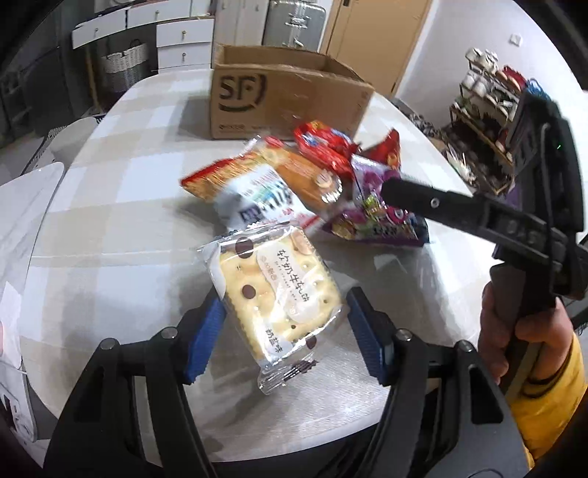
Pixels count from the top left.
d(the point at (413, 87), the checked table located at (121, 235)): 2.89 meters.
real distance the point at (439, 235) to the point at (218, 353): 0.26 meters.
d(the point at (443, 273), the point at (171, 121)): 0.42 meters.
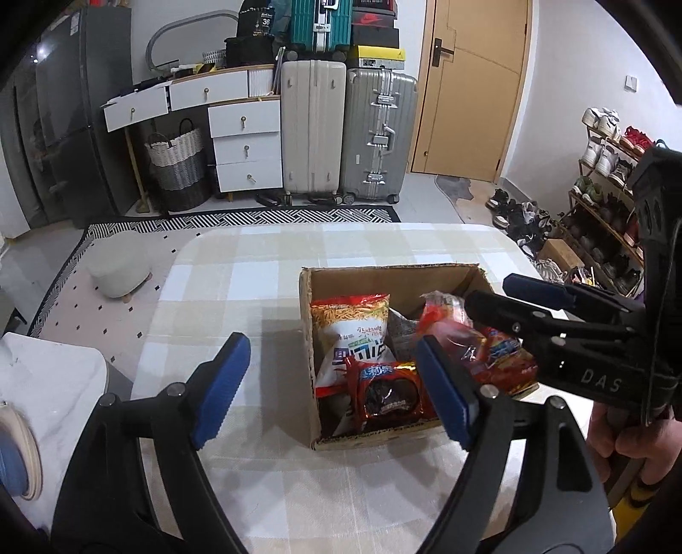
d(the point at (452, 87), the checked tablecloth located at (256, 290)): 2.04 meters.
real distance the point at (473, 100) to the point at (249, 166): 1.76 meters.
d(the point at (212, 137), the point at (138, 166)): 0.56 meters.
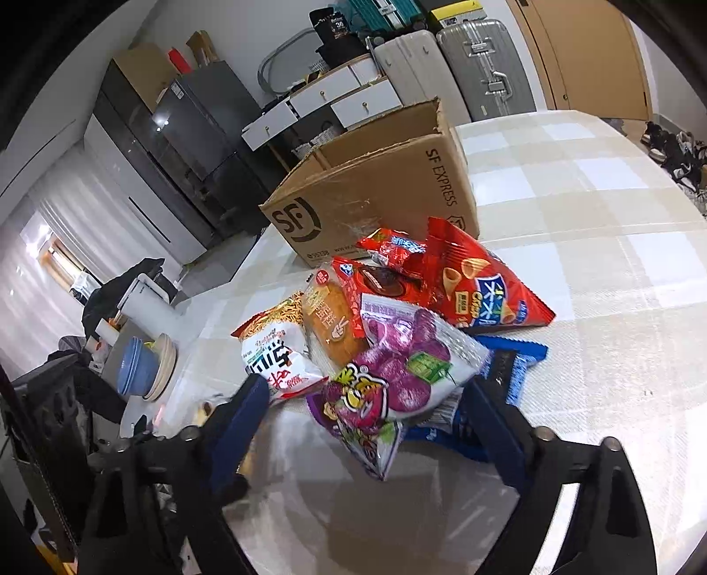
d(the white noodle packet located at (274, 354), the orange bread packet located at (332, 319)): 0.05 meters.
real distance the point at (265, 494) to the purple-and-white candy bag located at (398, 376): 0.15 meters.
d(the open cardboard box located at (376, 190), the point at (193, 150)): 2.27 meters.
